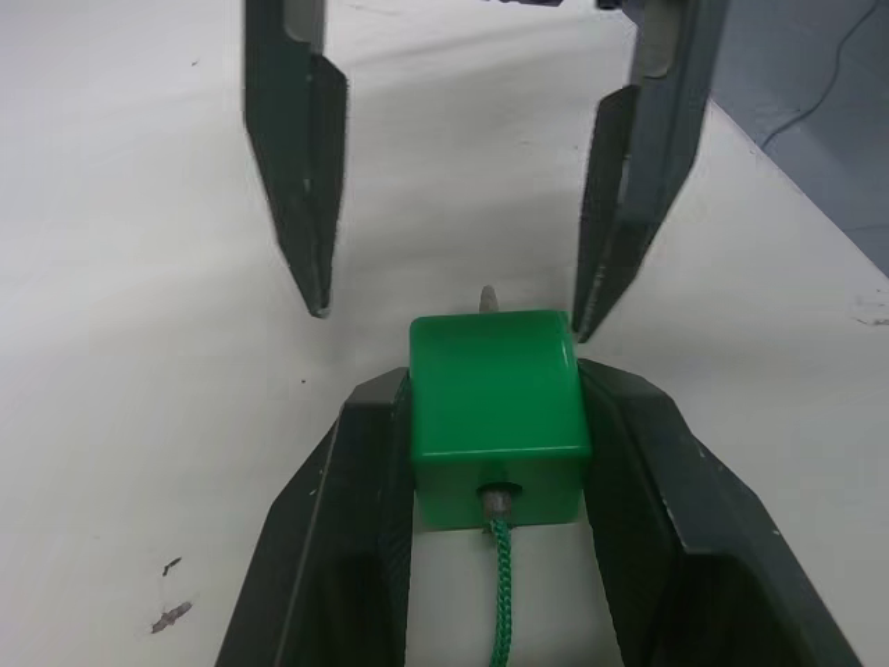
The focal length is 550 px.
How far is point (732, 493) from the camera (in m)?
0.063
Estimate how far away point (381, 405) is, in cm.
7.8
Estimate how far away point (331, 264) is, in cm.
11.0
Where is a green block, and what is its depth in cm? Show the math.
Position in the image: (495, 381)
Endpoints: (412, 424), (584, 414)
Apparent size = √((584 − 412)² + (424 − 414)²) = 172 px
Real size ≈ 2.6 cm
Depth = focal length × real size ÷ apparent size = 550 × 2.6 ÷ 172 = 8.3 cm
